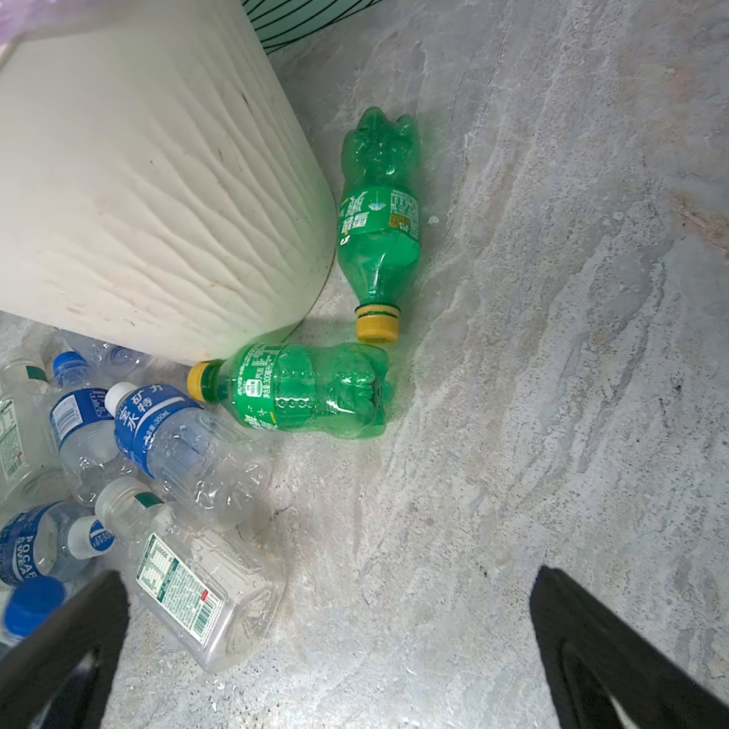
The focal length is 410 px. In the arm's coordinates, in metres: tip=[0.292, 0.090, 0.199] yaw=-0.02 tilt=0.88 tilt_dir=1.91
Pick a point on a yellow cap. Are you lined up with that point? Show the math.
Yellow cap: at (378, 317)
Where the gripper would land if lowered straight down: (441, 541)
Offset right in the picture ≈ -0.024 m
Offset up in the picture ≈ 0.135 m
Picture right, in the arm's axes = (cos(yaw), sin(yaw)) = (cos(-0.02), sin(-0.02)) = (1.000, -0.020)
Picture up, in the arm's axes = (-sin(yaw), cos(yaw)) = (0.020, 1.000)
Move = offset right × picture right + offset up × picture up = -0.024 × (1.000, -0.020) + 0.135 × (0.020, 1.000) = (-0.021, 0.135) m
Target = tip + move = (0.292, 0.090) + (-0.021, 0.135) = (0.271, 0.225) m
Distance to move = √((-0.021)² + 0.135²) = 0.137 m
Lined up (within 0.02 m)? 0.137 ≥ 0.02, so no
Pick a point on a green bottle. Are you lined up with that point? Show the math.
Green bottle: at (284, 386)
Where the gripper would land if lowered straight down: (441, 541)
Offset right in the picture ≈ -0.085 m
Offset up in the picture ≈ 0.091 m
Picture right, in the arm's axes = (cos(yaw), sin(yaw)) = (cos(-0.02), sin(-0.02)) = (1.000, -0.020)
Picture up, in the arm's axes = (-sin(yaw), cos(yaw)) = (0.020, 1.000)
Move = offset right × picture right + offset up × picture up = -0.085 × (1.000, -0.020) + 0.091 × (0.020, 1.000) = (-0.083, 0.093) m
Target = tip + move = (0.292, 0.090) + (-0.083, 0.093) = (0.209, 0.183) m
Distance to move = √((-0.083)² + 0.093²) = 0.125 m
Lined up (within 0.02 m)? 0.125 ≥ 0.02, so no
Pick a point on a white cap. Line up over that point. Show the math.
White cap: at (123, 388)
Where the gripper would land if lowered straight down: (441, 541)
Offset right in the picture ≈ -0.255 m
Offset up in the picture ≈ 0.115 m
Picture right, in the arm's axes = (cos(yaw), sin(yaw)) = (cos(-0.02), sin(-0.02)) = (1.000, -0.020)
Picture up, in the arm's axes = (-sin(yaw), cos(yaw)) = (0.020, 1.000)
Move = offset right × picture right + offset up × picture up = -0.255 × (1.000, -0.020) + 0.115 × (0.020, 1.000) = (-0.253, 0.120) m
Target = tip + move = (0.292, 0.090) + (-0.253, 0.120) = (0.039, 0.210) m
Distance to move = √((-0.253)² + 0.120²) = 0.280 m
Lined up before moving (within 0.02 m)? 0.280 ≥ 0.02, so no
